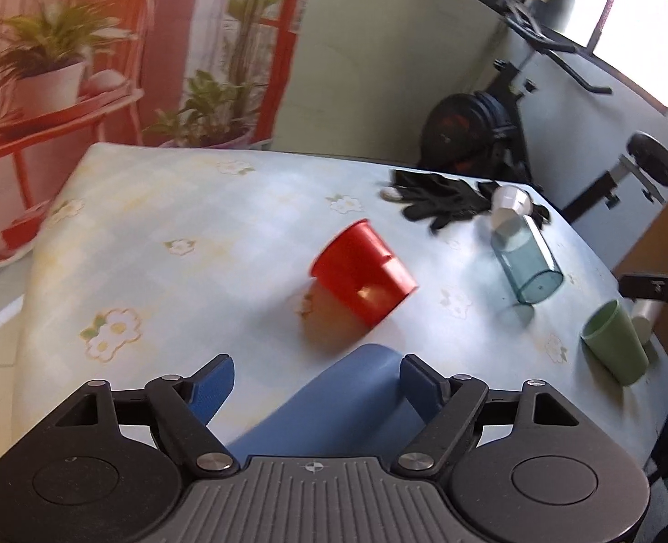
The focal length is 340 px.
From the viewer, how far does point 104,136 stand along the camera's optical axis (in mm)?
559

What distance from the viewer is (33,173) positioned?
0.45 m

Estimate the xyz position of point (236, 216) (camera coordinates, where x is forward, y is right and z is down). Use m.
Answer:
(0.314, -0.093, -0.053)

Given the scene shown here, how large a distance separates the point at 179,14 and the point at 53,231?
1.893 ft

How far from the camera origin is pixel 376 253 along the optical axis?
0.25 meters

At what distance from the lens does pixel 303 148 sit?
1438 millimetres

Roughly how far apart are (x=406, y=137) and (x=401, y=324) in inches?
60.53

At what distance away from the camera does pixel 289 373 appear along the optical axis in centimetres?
22.0

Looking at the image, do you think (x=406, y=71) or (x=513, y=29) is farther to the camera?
(x=406, y=71)

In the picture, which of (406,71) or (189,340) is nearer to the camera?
(189,340)

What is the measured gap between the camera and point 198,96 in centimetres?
72.0

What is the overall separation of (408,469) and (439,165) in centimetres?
152.6

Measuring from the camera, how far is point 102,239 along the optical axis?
0.801 feet

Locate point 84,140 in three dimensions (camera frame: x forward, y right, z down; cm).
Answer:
(52.0, -49.8, -27.0)

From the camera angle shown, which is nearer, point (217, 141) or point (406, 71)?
point (217, 141)

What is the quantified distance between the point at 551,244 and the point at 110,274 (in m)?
0.64

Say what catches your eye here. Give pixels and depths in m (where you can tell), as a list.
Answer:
- counter (184, 209): 0.300 m
- blue cup (344, 405)
- red cup (363, 275): 0.247 m

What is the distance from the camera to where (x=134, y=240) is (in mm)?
256
